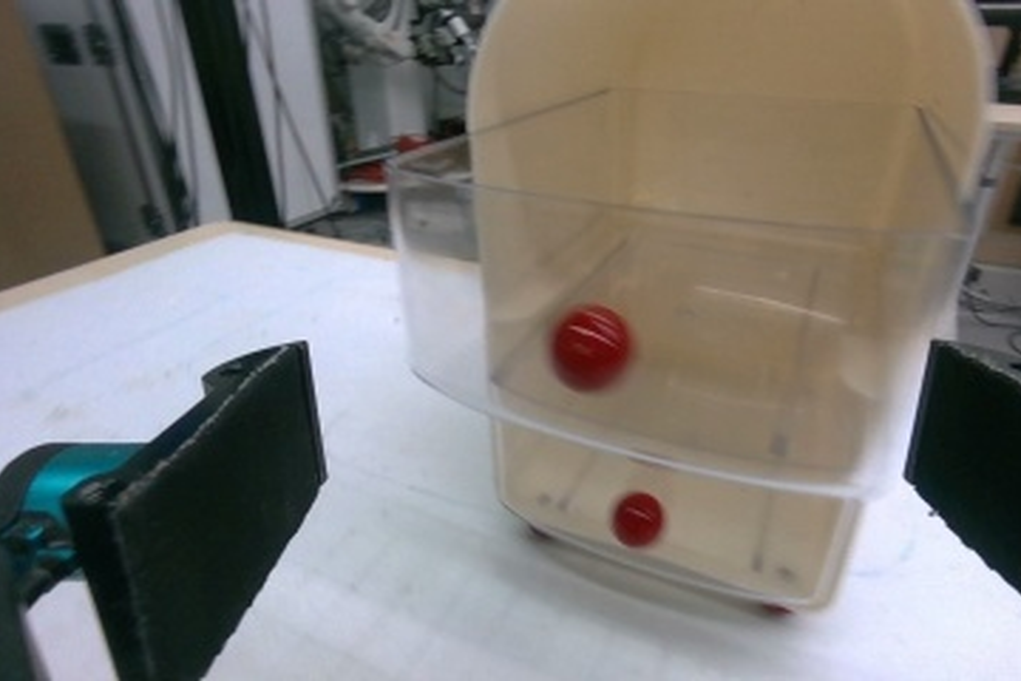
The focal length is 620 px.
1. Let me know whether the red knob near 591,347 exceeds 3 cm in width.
No
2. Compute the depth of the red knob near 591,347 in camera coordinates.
It's roughly 11.8 cm from the lens.
